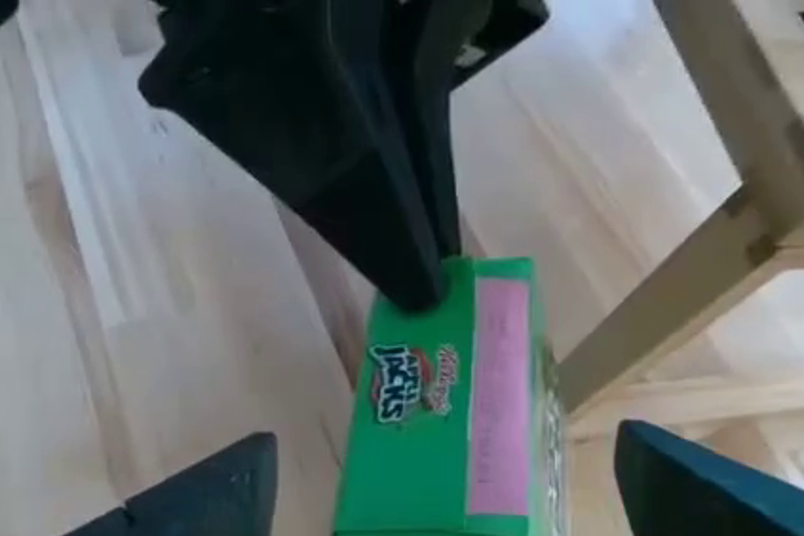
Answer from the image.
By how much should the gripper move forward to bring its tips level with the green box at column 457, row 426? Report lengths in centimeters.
About 1.7 cm along the axis.
